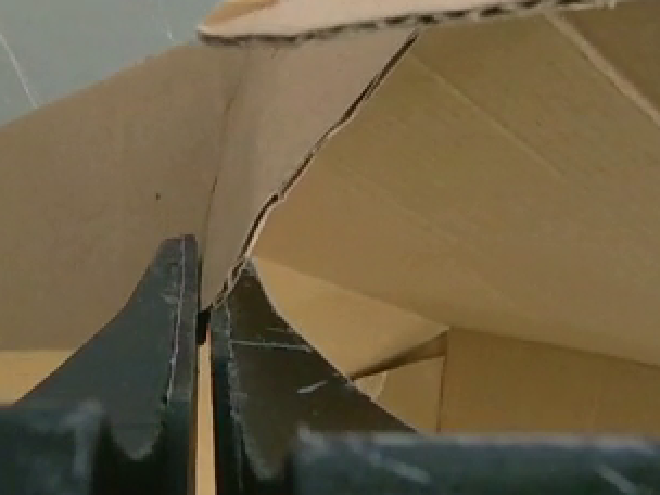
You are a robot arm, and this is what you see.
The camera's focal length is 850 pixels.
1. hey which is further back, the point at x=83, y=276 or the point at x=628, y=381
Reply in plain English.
Looks like the point at x=628, y=381.
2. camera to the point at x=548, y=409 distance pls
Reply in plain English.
34.6cm, roughly.
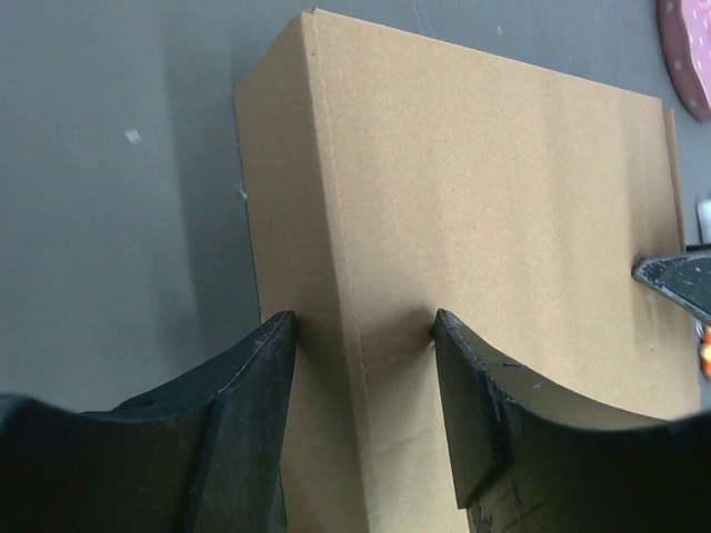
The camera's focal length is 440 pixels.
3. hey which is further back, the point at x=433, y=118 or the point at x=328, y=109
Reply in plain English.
Looks like the point at x=433, y=118.
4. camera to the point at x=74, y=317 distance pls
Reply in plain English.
13.7cm, roughly.
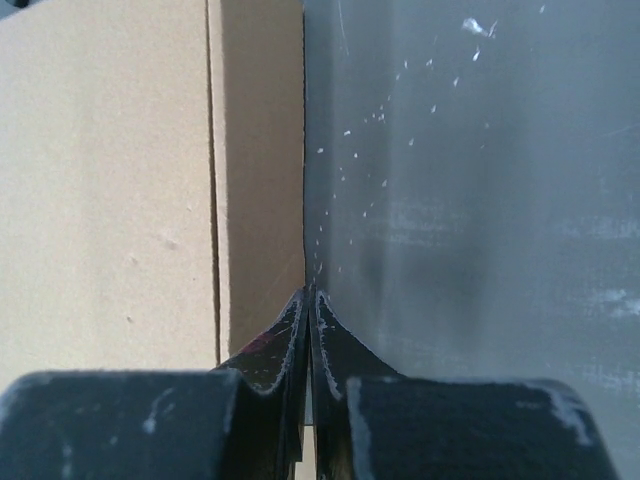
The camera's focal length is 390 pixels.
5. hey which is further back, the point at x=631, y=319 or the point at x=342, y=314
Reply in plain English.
Looks like the point at x=342, y=314.
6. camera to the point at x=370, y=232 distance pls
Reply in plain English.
18.0cm, roughly.
